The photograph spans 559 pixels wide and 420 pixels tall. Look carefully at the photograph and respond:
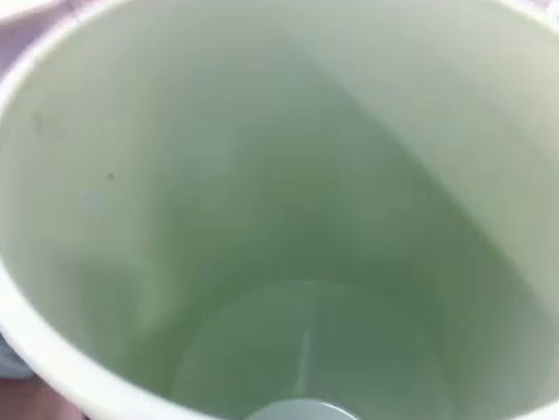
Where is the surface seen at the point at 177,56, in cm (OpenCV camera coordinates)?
(-2.0, -3.1, 10.3)

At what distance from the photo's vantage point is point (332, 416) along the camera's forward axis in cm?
16.5

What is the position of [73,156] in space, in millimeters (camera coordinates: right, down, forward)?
(-36, -10, 89)

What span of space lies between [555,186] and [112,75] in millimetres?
85

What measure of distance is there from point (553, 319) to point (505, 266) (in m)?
0.02

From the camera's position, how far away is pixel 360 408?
0.16 meters

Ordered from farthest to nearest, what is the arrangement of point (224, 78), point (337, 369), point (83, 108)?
point (337, 369)
point (224, 78)
point (83, 108)

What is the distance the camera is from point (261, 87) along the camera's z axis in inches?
4.54

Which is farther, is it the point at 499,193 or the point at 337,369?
the point at 337,369

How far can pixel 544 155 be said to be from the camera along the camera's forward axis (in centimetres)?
9.5

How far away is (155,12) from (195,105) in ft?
0.07

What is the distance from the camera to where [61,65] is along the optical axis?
0.08 m

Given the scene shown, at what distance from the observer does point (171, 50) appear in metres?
0.10

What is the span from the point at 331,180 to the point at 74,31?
0.233 feet

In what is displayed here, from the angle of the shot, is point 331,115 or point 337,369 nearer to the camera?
point 331,115

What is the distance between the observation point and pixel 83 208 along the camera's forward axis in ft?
0.31

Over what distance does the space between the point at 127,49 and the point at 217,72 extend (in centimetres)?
2.2

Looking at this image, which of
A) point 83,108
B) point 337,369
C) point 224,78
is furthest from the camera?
point 337,369

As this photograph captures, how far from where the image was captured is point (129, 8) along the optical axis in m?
0.09

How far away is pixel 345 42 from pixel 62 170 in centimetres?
6.3

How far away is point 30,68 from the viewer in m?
0.08

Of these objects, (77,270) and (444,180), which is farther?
(444,180)

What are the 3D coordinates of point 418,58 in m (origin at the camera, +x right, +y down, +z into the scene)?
(0.029, -0.032, 0.108)
